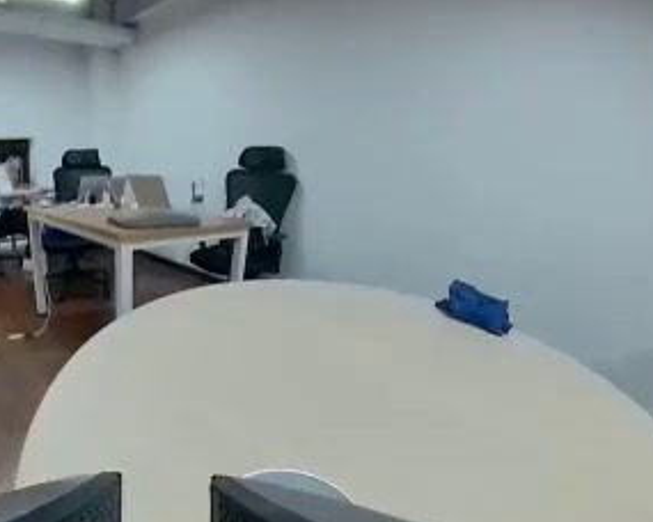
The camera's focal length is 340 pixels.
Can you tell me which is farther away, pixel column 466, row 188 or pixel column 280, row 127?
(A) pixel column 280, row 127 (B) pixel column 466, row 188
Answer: A
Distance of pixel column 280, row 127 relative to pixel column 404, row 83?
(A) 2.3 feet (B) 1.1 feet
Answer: A
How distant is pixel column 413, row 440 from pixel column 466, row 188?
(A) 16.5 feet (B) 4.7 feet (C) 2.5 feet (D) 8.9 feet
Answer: B
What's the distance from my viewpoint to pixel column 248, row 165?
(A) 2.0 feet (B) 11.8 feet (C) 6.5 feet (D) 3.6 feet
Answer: C
